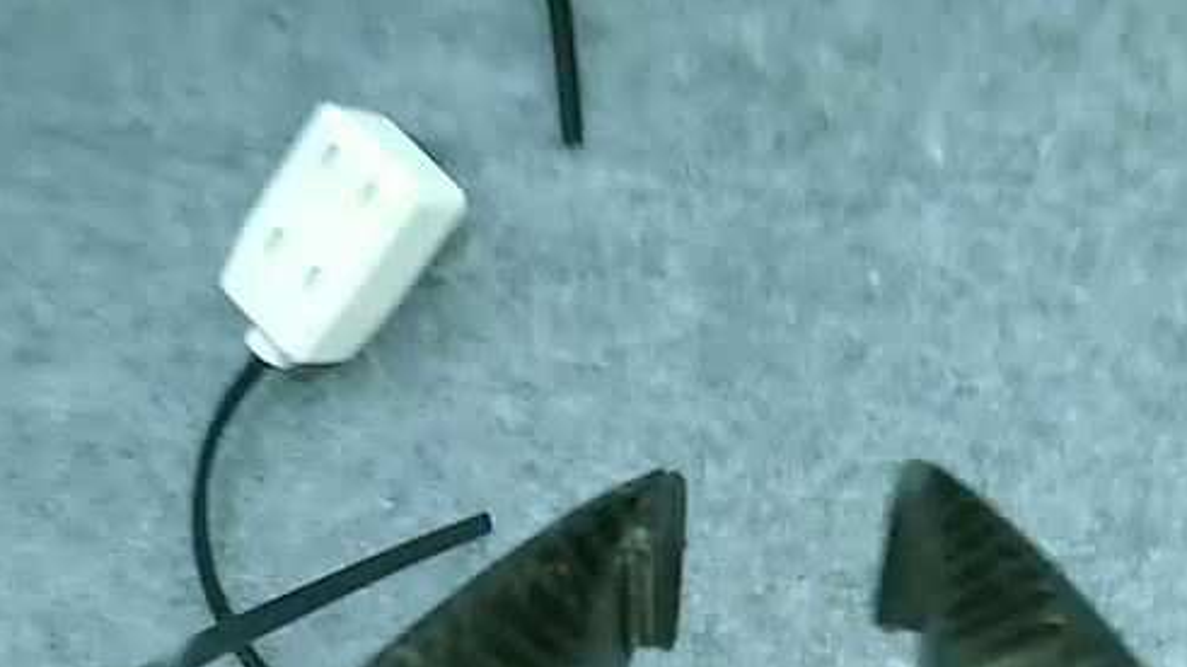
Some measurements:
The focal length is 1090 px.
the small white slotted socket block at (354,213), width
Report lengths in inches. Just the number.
1.3

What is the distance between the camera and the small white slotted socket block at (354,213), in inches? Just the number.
8.7

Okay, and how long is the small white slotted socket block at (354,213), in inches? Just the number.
2.3

